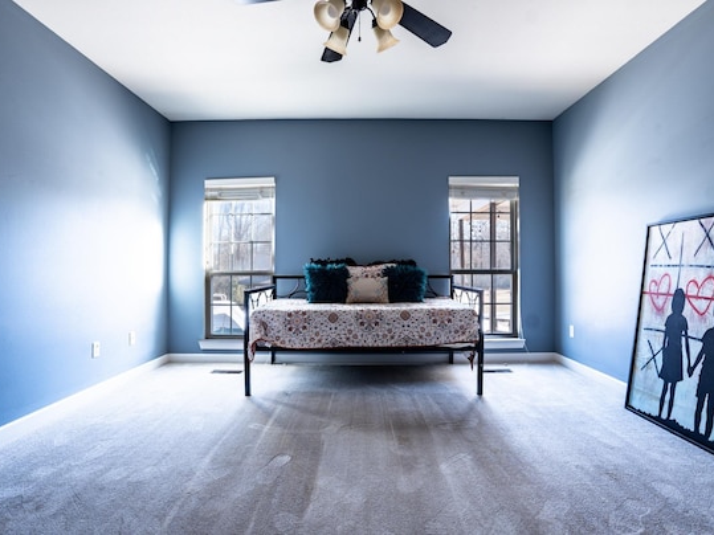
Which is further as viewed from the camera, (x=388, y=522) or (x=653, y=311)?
(x=653, y=311)

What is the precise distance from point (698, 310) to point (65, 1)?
3.88 meters

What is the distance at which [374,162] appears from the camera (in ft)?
12.8

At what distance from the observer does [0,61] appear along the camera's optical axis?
218 centimetres

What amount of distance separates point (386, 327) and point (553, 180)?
7.97 feet

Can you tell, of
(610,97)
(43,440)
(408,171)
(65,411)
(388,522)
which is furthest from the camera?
(408,171)

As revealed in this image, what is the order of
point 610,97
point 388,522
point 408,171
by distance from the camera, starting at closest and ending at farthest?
1. point 388,522
2. point 610,97
3. point 408,171

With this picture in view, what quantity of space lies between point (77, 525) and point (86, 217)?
81.7 inches

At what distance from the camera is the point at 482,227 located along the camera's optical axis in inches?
160

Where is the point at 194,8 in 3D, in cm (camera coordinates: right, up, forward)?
(-93, 147, 229)

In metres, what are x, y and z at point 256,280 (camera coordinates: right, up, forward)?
(-1.02, -0.13, 4.06)

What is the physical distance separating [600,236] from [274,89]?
2895 millimetres

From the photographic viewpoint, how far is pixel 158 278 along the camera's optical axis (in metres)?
3.76

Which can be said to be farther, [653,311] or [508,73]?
[508,73]

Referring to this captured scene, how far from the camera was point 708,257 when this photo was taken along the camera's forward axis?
2.16 metres

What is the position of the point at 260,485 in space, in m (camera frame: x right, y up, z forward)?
(-0.40, -0.91, 1.68)

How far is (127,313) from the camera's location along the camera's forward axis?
3276 millimetres

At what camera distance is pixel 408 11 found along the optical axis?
1955mm

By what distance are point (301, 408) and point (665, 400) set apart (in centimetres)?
216

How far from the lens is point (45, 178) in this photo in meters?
2.47

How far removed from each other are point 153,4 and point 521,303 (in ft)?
12.1

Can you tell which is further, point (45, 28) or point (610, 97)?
point (610, 97)

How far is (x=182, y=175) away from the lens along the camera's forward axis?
3978 millimetres
